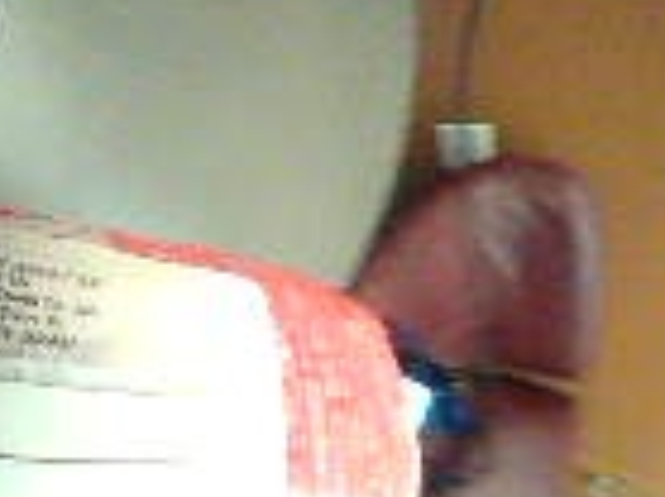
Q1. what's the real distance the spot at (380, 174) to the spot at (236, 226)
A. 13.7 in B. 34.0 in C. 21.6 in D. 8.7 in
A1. D. 8.7 in

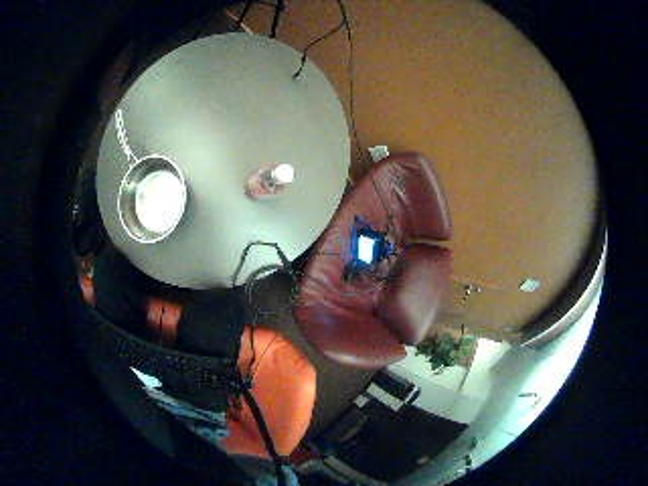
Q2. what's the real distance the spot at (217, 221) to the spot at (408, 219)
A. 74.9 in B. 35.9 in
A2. B. 35.9 in

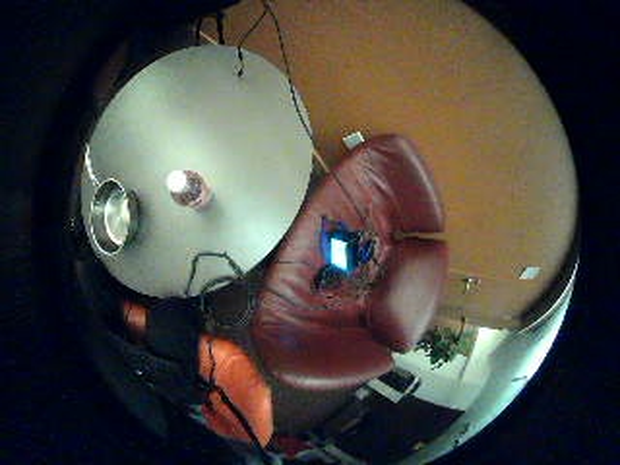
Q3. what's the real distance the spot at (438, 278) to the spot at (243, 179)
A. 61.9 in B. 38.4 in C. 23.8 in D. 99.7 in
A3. B. 38.4 in

